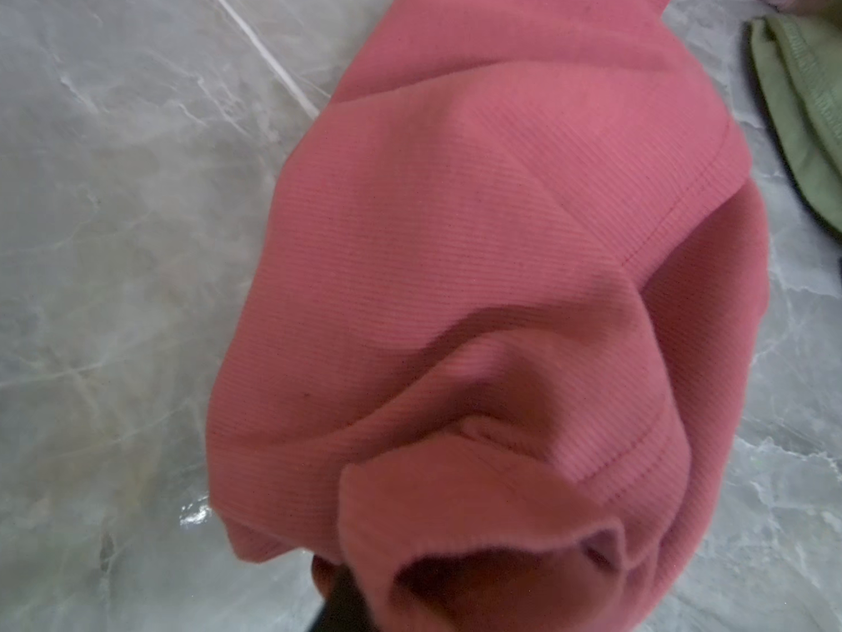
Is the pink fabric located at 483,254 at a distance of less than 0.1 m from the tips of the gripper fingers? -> yes
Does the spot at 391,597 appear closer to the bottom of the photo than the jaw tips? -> yes
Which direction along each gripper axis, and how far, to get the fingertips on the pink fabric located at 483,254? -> right 0.020 m / up 0.054 m / forward 0.027 m
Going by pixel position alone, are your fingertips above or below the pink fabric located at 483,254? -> below
